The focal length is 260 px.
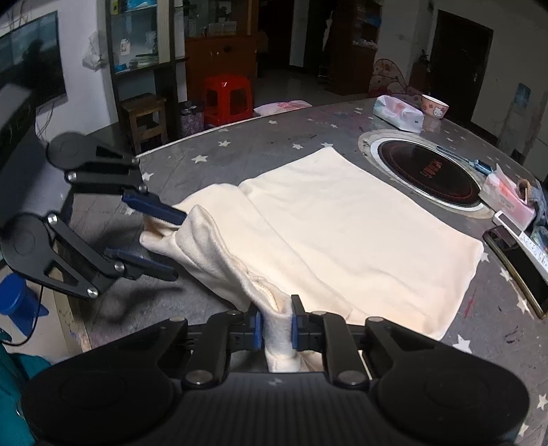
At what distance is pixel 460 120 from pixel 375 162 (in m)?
4.506

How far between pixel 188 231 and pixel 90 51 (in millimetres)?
1754

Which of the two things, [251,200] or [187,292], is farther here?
[251,200]

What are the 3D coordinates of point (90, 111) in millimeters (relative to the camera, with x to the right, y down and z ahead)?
(-1220, -765, 1306)

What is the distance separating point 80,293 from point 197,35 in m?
2.201

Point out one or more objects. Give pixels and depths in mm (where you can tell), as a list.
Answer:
- phone [517,271]
- cream garment [345,219]: 285 mm
- grey star-patterned counter [275,142]: 433 mm
- round black cooktop [429,170]: 431 mm
- small printed cup [434,105]: 734 mm
- tissue pack [397,114]: 555 mm

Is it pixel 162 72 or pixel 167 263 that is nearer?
pixel 167 263

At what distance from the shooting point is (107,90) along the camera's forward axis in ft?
4.253

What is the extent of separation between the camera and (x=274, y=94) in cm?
305.3

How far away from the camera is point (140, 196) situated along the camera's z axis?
19.2 cm

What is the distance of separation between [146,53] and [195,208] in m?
1.608

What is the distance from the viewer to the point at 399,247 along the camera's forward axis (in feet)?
0.844

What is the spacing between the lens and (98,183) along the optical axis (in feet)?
0.551

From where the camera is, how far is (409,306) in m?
0.202

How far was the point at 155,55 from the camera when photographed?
122.0 cm

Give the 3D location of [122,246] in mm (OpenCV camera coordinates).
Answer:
(-161, 23, 242)

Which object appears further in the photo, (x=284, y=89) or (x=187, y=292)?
(x=284, y=89)

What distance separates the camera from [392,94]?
2897 mm
